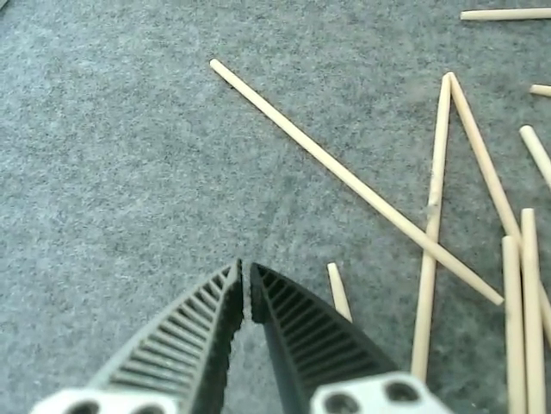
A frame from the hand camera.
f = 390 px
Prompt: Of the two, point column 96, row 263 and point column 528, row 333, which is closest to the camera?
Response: Point column 528, row 333, by the look of it.

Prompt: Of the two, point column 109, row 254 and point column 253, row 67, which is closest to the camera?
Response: Point column 109, row 254, by the look of it.

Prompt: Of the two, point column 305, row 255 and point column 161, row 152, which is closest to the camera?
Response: Point column 305, row 255, by the look of it.

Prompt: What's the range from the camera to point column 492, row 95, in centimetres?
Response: 20.9 cm or so.

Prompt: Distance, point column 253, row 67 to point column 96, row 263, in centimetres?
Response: Estimated: 13.7 cm.

